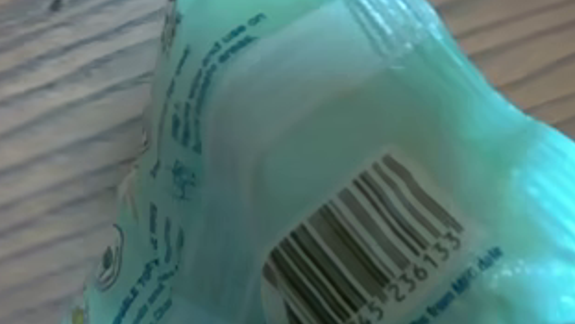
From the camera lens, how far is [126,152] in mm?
184

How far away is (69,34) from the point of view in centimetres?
18.0

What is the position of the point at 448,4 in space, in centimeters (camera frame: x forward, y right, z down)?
(19.0, 5.2, -5.1)

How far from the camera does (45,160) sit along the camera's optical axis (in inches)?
7.18

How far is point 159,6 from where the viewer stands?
0.181 metres

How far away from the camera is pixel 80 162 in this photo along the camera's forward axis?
18.3 cm

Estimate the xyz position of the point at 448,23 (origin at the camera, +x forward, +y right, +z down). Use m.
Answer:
(0.190, 0.052, -0.045)

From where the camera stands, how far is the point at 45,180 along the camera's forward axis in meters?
0.183

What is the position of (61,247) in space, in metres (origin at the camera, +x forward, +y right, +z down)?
(0.185, -0.068, 0.025)

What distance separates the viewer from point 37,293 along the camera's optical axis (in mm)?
186

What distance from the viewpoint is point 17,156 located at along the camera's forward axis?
182 millimetres

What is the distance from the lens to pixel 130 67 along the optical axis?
0.182 metres
